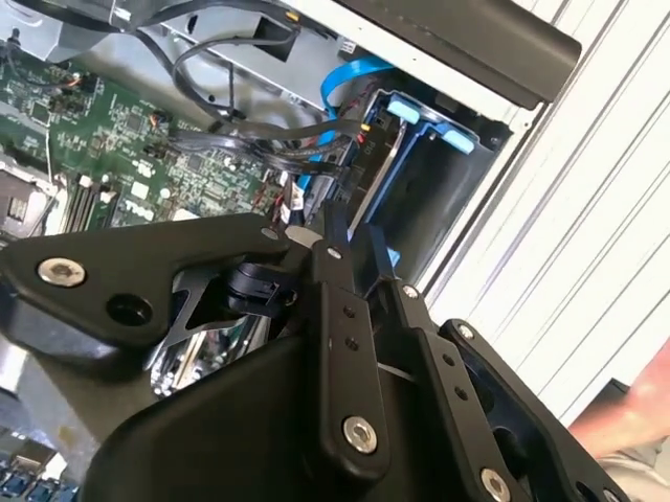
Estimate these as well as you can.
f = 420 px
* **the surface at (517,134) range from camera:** 196 mm
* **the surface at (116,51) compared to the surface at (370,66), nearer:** the surface at (370,66)
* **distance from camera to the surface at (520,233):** 391 mm
